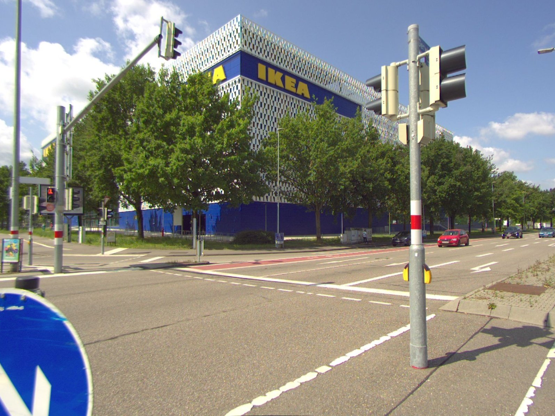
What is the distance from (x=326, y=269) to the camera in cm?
1208

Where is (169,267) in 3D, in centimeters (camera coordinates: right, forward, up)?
(-422, 1334, -226)

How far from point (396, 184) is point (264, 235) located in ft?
53.9

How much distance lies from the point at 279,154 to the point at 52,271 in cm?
2297

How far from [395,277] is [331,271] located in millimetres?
2585

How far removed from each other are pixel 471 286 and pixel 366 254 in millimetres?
10834

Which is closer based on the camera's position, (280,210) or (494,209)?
(280,210)

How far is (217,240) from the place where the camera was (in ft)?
110

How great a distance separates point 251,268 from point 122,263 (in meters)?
5.73

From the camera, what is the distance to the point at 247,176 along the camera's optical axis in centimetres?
2914

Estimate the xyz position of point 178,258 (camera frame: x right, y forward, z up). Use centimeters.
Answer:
(-478, 1640, -235)

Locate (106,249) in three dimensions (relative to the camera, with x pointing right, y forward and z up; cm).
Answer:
(-1188, 2364, -279)

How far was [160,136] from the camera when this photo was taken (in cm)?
2850

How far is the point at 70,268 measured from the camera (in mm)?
13266

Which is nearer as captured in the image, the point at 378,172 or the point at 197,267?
the point at 197,267

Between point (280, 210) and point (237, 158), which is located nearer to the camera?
point (237, 158)

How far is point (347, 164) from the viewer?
28573 mm

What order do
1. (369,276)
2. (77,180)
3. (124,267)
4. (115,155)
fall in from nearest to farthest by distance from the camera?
(369,276) < (124,267) < (115,155) < (77,180)

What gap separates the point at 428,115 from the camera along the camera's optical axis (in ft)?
12.3

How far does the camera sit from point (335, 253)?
20605mm

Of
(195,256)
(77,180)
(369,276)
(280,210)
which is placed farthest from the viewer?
(280,210)

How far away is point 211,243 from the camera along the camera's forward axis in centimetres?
2898

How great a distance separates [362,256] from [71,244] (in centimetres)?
2187
